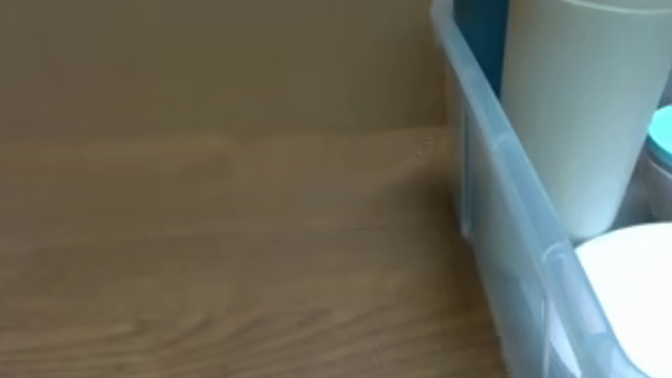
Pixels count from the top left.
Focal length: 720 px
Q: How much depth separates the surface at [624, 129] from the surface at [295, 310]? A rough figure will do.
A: 7 centimetres.
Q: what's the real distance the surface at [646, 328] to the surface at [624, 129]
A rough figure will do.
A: 10 centimetres.
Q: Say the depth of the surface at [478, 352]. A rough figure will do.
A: 36 centimetres.
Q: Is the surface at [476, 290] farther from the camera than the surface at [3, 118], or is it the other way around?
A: The surface at [3, 118].
